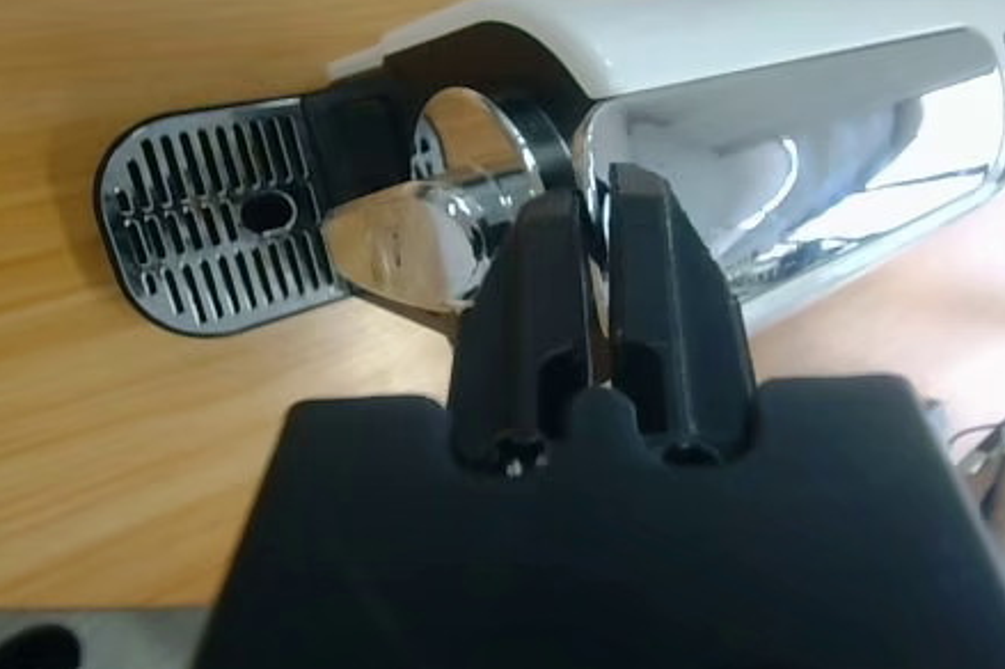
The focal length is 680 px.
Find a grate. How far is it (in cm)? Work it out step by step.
Pixel: (209, 200)
Edges: (187, 112), (241, 328)
Apparent span = √((241 - 187)² + (328 - 112)²) = 223 px
True span ≈ 8.1 cm
Depth = focal length · true span / apparent span = 680 · 8.1 / 223 = 24.7 cm
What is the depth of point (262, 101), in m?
0.252
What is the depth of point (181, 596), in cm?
27.6
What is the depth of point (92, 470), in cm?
25.2
